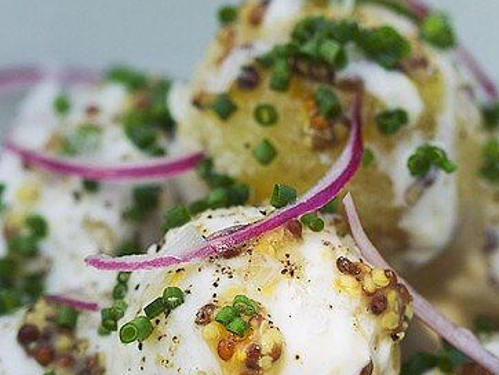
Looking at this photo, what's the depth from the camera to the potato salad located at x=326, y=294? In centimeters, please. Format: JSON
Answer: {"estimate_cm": 34.4}
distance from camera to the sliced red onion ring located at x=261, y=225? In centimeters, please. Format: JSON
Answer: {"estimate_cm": 35.1}
